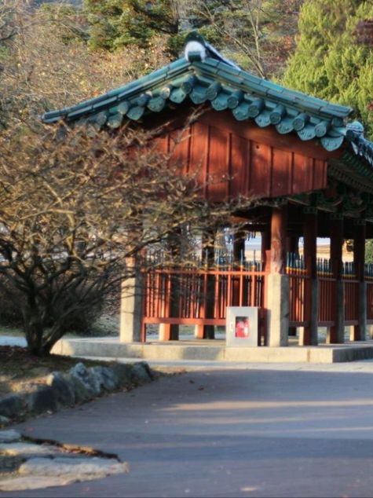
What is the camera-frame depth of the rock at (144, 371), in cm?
1428.9
